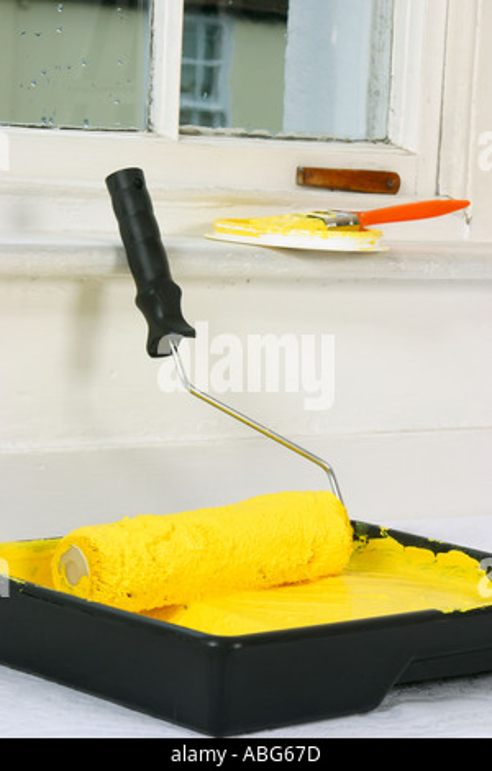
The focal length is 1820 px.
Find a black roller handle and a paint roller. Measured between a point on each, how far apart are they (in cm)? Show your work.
Black roller handle: at (148, 261), depth ≈ 142.4 cm
Paint roller: at (197, 533), depth ≈ 131.5 cm
Gap in the image plane ≈ 20.8 cm
Depth gap = 142.4 - 131.5 = 10.9 cm
Total distance = √(gap in the image plane² + depth gap²) = √(20.8² + 10.9²) = 23.5 cm
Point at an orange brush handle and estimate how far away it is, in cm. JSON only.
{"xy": [410, 212], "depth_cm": 156.4}
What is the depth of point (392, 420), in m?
1.713
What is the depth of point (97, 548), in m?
1.268
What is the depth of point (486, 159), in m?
1.755
